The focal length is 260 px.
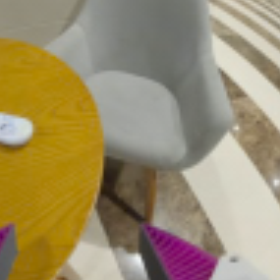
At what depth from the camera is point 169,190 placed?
4.660 feet

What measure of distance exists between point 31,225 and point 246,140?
5.837 feet

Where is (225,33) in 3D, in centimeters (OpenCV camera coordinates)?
(121.3, -137.3, 312.4)

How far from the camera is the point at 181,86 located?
3.488ft

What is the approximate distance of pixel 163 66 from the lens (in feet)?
3.659

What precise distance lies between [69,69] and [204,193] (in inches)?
44.77

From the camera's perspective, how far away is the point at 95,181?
0.382 m

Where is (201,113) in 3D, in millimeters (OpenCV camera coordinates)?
(213, -87, 856)

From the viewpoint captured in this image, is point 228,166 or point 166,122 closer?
point 166,122

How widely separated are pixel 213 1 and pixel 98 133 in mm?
4678

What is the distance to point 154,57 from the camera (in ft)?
3.651

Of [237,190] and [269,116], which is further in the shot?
[269,116]

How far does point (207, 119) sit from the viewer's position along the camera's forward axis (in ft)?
2.660

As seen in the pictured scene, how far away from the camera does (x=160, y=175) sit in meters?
1.477

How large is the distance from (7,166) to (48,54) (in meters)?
0.335

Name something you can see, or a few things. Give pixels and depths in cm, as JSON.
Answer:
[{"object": "mouse", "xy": [7, 128], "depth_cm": 39.1}]

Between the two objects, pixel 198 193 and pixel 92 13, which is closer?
pixel 92 13

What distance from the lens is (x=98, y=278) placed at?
104.2cm
